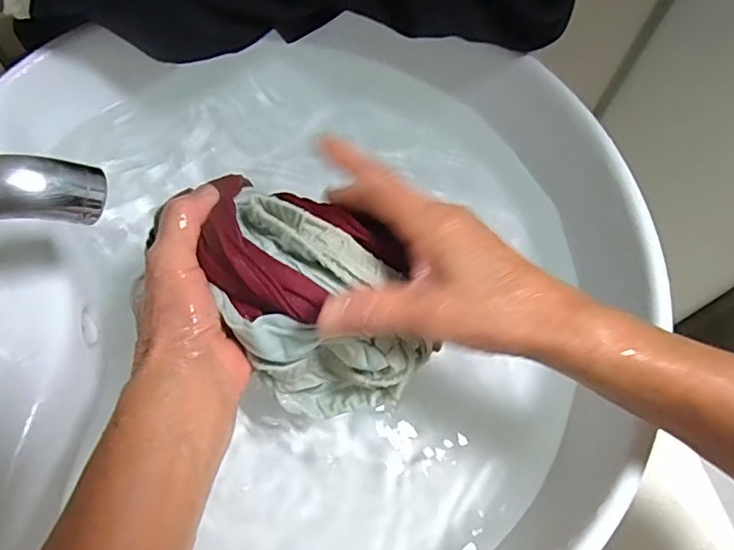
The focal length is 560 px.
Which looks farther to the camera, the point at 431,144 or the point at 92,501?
the point at 431,144

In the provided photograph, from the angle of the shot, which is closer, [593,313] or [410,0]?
[593,313]

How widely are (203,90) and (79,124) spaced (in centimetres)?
9.8

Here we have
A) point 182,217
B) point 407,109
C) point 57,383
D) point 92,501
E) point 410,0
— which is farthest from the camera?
point 407,109

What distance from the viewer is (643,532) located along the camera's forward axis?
1.367ft

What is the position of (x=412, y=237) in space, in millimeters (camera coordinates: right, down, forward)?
(21, -18, 264)

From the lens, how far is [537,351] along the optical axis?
24.5cm

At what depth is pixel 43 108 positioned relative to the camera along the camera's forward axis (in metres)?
0.395

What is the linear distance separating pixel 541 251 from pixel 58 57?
14.63 inches

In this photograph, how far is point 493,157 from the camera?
0.443m

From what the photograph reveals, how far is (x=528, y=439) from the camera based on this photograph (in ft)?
1.187

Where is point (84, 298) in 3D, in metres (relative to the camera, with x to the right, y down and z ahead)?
(-0.172, 0.015, 0.344)

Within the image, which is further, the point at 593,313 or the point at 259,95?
the point at 259,95

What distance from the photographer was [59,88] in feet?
1.310

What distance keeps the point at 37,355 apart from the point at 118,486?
0.407ft

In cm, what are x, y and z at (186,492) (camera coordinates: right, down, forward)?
(-8.0, 9.7, 25.0)

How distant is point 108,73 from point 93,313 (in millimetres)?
188

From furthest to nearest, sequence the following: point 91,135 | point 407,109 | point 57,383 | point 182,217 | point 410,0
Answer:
point 407,109 → point 91,135 → point 410,0 → point 57,383 → point 182,217

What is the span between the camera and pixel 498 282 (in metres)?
0.249

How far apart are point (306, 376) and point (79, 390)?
5.09 inches

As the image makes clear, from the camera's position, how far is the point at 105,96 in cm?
42.2

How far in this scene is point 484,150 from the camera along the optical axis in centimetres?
44.7

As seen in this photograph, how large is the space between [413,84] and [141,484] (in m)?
0.355
